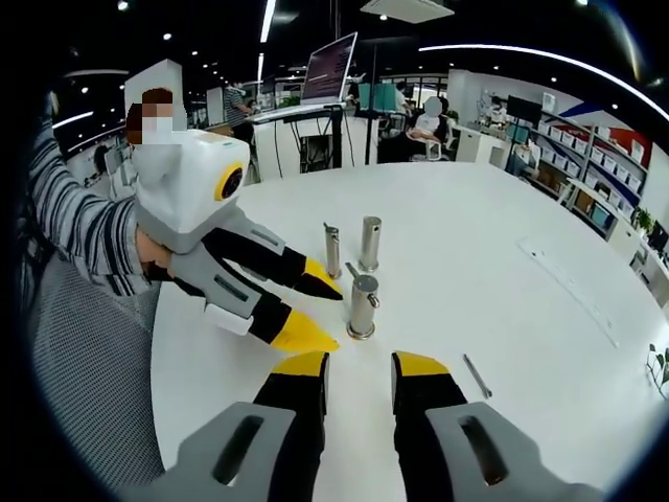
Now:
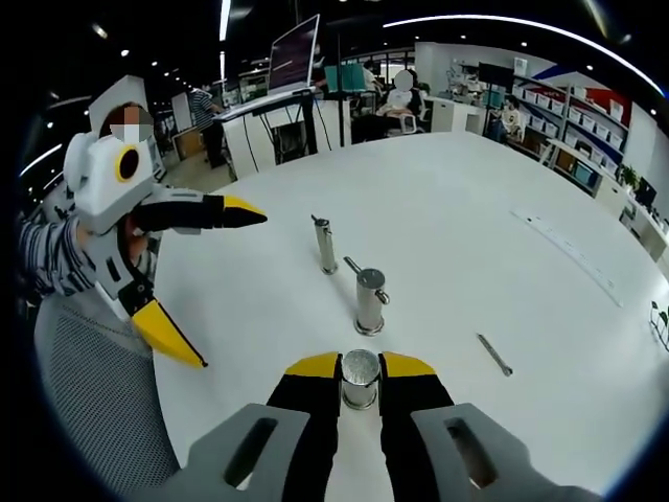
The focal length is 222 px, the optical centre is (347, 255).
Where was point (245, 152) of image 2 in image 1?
[271, 156]
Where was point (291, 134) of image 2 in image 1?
[318, 145]
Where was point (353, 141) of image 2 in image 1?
[379, 161]
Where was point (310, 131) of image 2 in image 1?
[337, 145]
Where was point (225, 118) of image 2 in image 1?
[257, 121]
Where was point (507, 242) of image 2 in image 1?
[507, 272]
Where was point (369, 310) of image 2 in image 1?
[360, 313]
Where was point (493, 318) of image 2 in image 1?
[481, 341]
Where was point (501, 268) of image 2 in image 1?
[497, 296]
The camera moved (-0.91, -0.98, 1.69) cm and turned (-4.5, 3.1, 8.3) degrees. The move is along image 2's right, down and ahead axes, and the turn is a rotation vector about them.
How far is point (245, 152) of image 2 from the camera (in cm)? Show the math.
Match in image 1: (271, 156)
Lens distortion: too large to triangulate
Estimated depth ≈ 163.0 cm
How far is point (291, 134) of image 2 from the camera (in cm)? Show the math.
Match in image 1: (318, 145)
Lens distortion: too large to triangulate
Estimated depth ≈ 202.0 cm
